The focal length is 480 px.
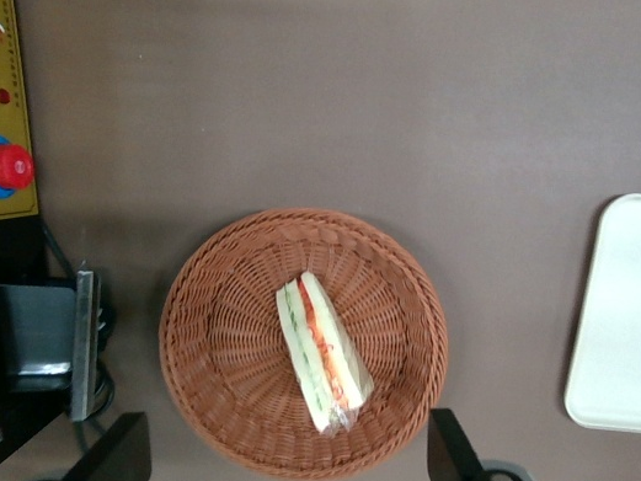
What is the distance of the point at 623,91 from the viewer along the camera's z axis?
1.546 ft

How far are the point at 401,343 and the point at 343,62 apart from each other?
302mm

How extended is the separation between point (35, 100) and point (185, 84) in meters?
0.158

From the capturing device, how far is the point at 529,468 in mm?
540

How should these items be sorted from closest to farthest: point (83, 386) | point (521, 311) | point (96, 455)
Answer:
point (96, 455), point (83, 386), point (521, 311)

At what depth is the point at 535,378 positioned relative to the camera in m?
0.523

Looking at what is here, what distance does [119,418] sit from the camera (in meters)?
0.138

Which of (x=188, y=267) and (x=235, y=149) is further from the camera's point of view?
(x=235, y=149)

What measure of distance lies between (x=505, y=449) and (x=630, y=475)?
0.508 ft

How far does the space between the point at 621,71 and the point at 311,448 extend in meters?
0.514

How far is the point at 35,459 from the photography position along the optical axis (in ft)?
1.921

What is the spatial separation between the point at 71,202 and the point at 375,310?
348 millimetres

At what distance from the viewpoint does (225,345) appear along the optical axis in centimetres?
53.1

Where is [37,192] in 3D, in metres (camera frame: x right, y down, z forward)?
(-0.302, -0.051, 0.532)

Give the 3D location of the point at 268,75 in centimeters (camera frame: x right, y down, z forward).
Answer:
(-5.2, -16.8, 49.7)

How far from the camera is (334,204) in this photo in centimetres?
51.2

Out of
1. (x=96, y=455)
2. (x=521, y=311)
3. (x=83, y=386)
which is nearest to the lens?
(x=96, y=455)

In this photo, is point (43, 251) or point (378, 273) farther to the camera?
point (43, 251)

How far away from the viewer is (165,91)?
0.508 metres

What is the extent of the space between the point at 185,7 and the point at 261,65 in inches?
3.66

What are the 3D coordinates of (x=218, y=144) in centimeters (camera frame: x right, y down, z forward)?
(-10.6, -10.0, 51.2)

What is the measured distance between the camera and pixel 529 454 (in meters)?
0.537

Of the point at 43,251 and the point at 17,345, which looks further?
the point at 43,251
